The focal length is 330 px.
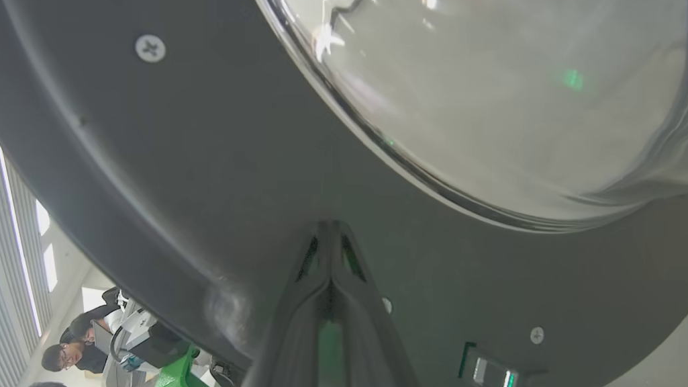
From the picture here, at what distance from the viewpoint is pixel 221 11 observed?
3.37 inches

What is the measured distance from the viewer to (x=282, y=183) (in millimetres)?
97

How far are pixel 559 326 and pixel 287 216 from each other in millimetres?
111

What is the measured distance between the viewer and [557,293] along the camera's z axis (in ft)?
0.413

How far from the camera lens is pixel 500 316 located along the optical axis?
0.377ft

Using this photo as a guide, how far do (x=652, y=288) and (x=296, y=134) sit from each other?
6.73 inches

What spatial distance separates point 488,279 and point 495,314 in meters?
0.013

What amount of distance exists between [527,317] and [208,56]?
13.3 centimetres

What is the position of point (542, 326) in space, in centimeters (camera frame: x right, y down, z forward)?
(7.3, 4.9, 12.3)

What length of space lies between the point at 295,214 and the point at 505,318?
3.23 inches

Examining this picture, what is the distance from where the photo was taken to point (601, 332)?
13.6 cm

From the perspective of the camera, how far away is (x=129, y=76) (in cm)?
8.1

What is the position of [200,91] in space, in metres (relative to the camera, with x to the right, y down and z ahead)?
(-0.037, -0.026, 0.083)

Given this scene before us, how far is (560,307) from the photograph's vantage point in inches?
4.98

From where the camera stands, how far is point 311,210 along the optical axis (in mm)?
97

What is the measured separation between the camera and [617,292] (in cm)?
13.9

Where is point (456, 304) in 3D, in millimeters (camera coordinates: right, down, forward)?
(36, 36, 109)
